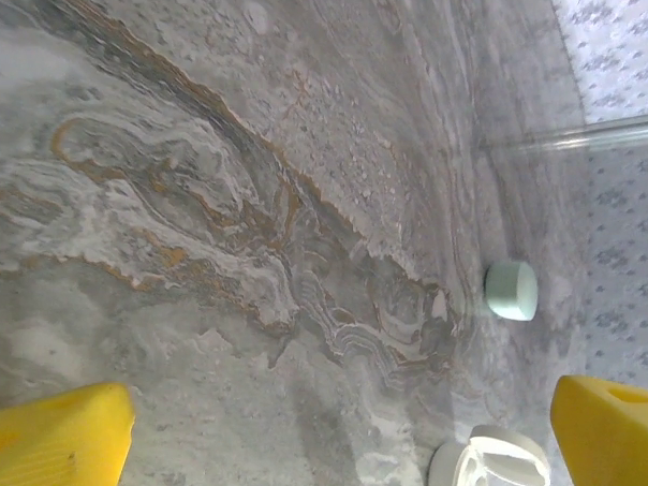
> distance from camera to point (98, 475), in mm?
Roughly 83 millimetres from the viewpoint.
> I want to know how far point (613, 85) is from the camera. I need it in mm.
Around 691 millimetres.
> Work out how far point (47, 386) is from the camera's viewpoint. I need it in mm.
About 92 millimetres.
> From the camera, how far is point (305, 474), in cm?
Around 15.5 centimetres.
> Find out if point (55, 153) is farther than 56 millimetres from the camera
Yes.
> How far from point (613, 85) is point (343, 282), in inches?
29.8 inches or so.
